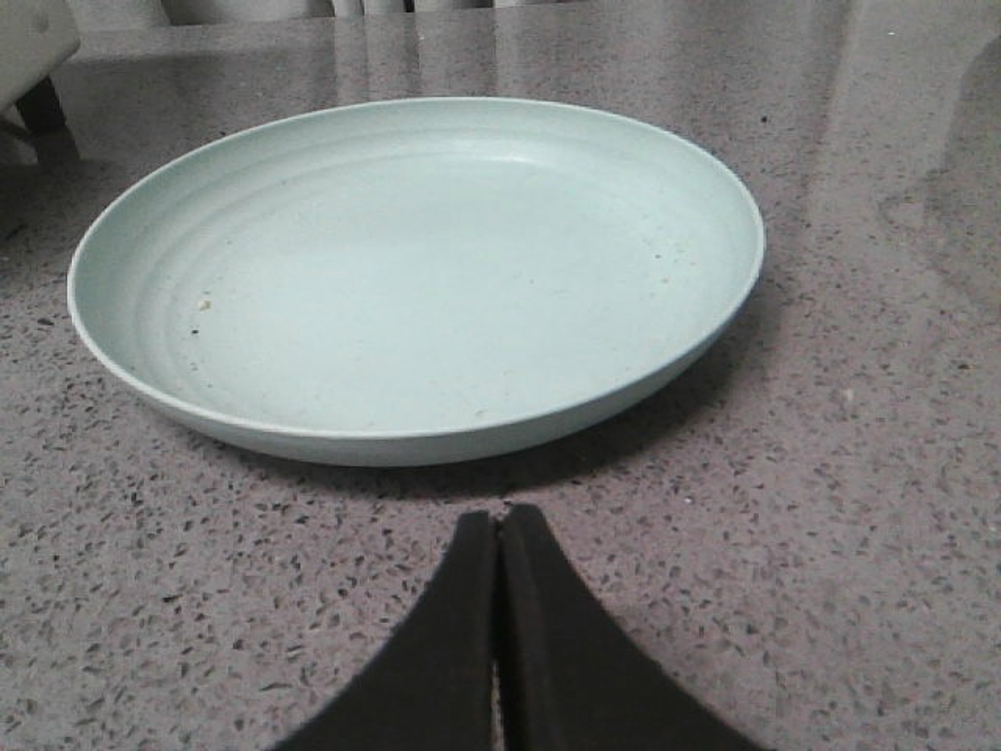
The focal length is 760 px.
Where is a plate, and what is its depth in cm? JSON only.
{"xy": [409, 280], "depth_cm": 25.3}
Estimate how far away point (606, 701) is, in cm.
6.7
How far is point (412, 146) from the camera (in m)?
0.316
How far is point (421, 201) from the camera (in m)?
0.296
